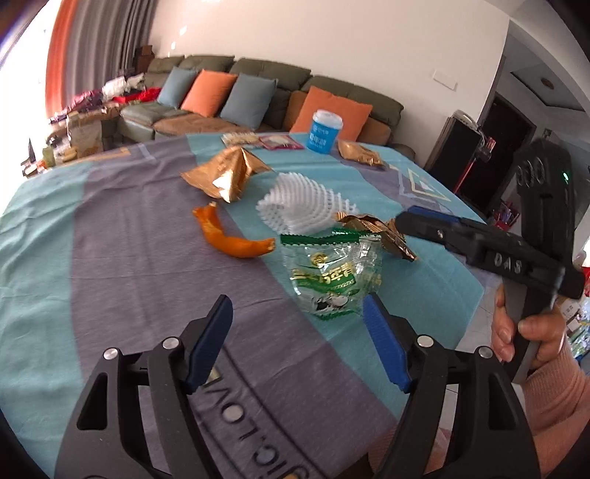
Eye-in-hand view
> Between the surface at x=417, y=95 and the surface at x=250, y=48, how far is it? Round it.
5 feet
